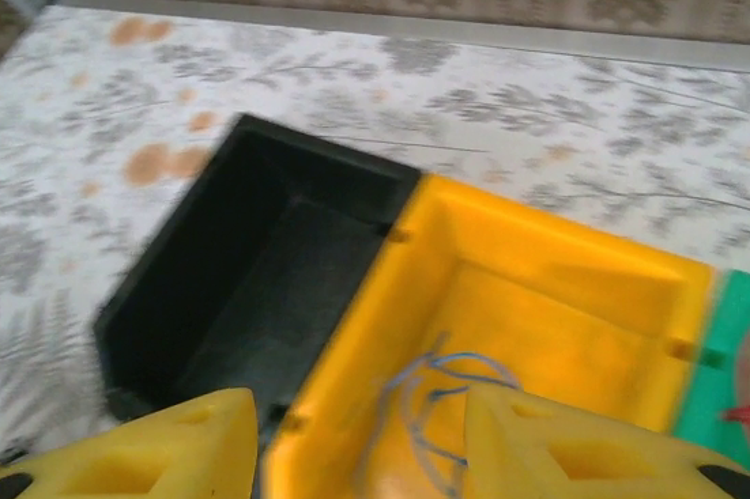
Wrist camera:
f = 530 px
TCP to the yellow bin @ (568,284) along tool axis (inches):
5.4
left/right shift for the yellow bin @ (568,284) (inches; use signs: + is right):
+3.9
